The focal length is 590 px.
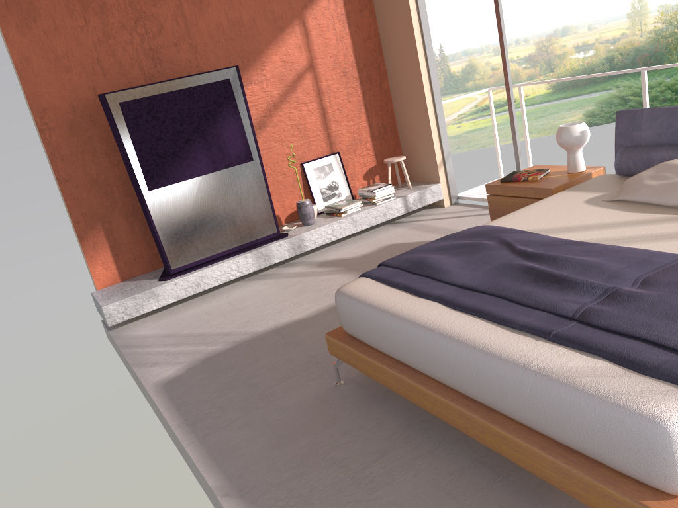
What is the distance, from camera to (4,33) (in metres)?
4.56

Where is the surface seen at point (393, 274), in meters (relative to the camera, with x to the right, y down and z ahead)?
(0.28, 0.11, 2.98)

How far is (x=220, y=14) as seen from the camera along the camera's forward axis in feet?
17.6

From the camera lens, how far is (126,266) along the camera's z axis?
5.28m

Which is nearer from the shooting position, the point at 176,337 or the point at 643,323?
the point at 643,323

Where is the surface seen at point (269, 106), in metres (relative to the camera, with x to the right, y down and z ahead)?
(-0.68, -1.44, 5.74)

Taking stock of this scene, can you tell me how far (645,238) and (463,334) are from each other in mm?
1137

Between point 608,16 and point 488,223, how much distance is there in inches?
812

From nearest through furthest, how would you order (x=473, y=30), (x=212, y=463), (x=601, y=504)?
(x=601, y=504), (x=212, y=463), (x=473, y=30)

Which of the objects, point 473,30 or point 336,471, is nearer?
point 336,471

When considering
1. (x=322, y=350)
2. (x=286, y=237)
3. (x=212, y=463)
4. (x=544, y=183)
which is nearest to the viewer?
(x=212, y=463)

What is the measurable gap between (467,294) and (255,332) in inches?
80.4

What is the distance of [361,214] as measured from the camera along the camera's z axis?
5776 millimetres

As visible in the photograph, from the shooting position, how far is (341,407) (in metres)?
3.00

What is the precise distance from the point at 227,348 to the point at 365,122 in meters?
3.25

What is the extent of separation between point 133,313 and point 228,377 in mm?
1572

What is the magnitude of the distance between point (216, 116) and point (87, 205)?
1.35 meters

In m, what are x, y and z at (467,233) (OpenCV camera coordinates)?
(0.72, -0.12, 3.31)

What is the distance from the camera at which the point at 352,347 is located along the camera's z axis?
293 centimetres

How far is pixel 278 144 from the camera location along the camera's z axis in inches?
230

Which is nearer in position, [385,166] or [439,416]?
[439,416]

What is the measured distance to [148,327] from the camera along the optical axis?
15.7 feet

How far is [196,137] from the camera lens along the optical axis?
16.4 ft
